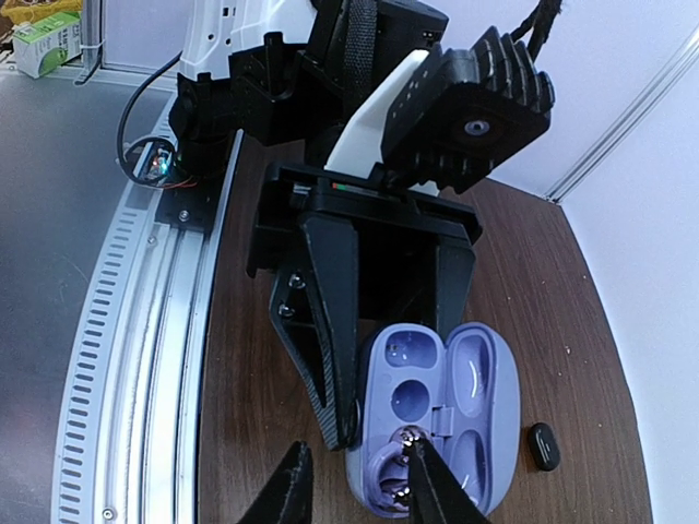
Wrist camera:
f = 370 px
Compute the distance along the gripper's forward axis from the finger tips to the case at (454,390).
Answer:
0.021 meters
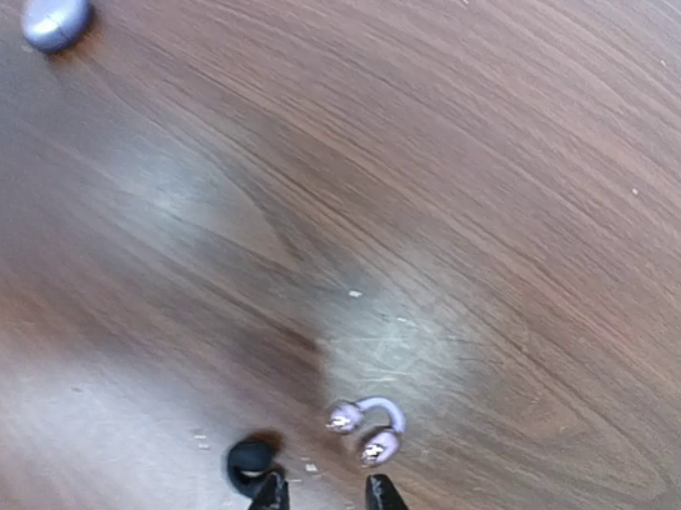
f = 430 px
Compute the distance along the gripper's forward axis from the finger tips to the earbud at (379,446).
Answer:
0.057 meters
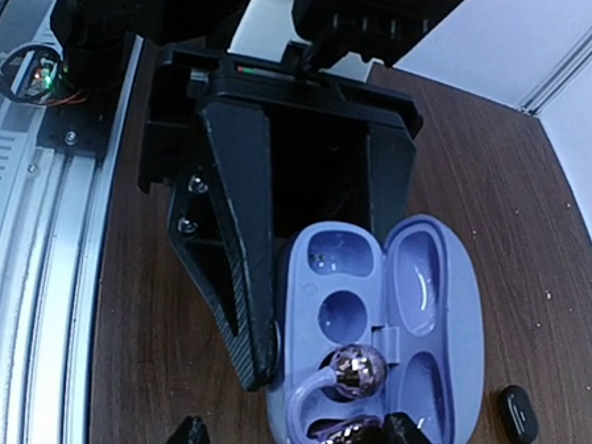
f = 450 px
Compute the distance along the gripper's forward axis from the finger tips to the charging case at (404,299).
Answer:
0.028 meters
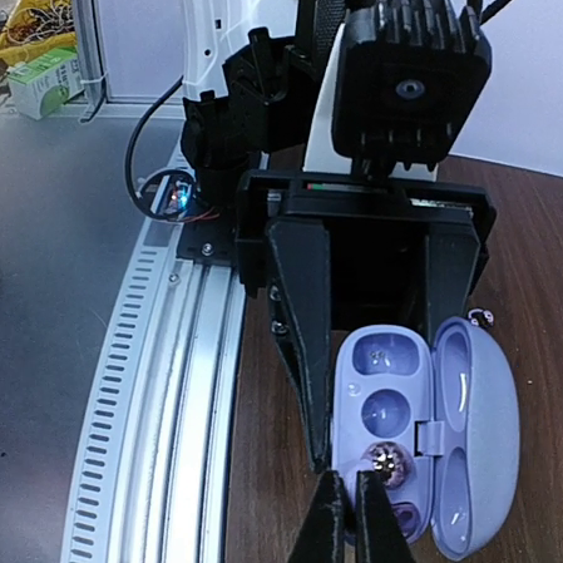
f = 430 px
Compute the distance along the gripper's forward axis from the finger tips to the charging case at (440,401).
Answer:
0.022 meters
